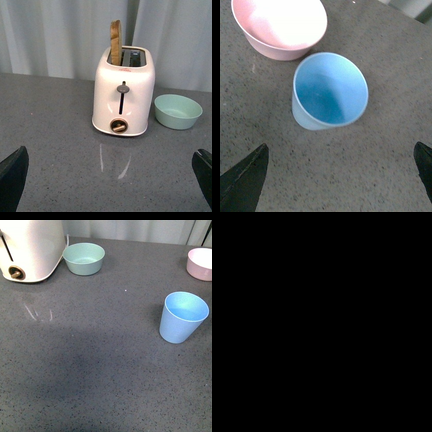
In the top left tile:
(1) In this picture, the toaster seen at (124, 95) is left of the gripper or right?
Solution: The answer is right.
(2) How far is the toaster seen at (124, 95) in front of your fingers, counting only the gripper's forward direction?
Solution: 29.6 cm more.
